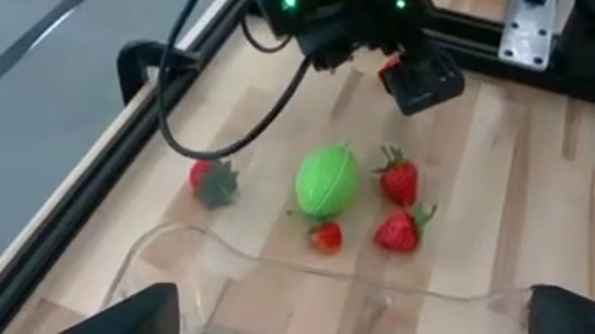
> From the camera's view, to which side is the strawberry at (399, 230) displaced from the gripper, left or right?
right
> If I widen the canvas only on the side where the strawberry at (399, 230) lies relative to the gripper, do I extend the right or left edge?
right
